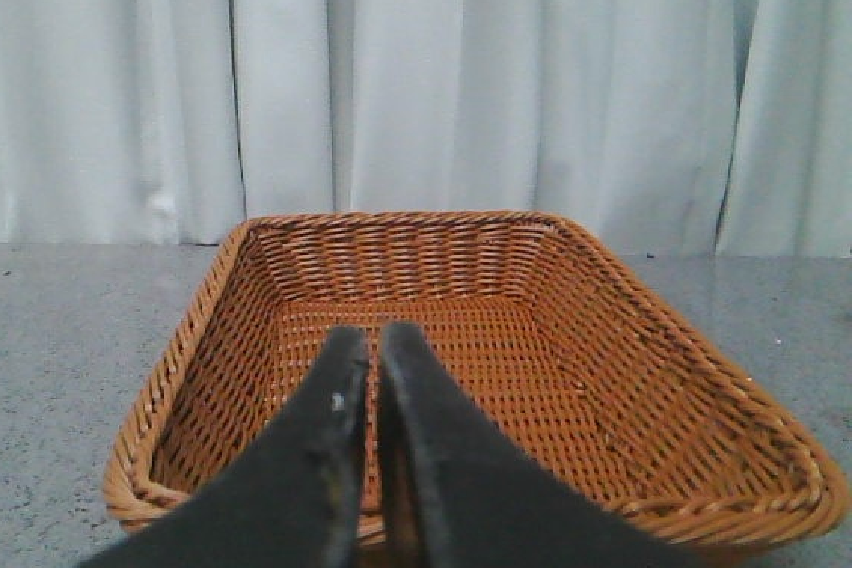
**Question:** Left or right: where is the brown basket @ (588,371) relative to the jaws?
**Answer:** right

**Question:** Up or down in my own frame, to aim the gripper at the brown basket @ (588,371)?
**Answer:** down

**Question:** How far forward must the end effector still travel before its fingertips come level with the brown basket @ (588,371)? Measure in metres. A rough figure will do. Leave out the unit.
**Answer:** 0.24

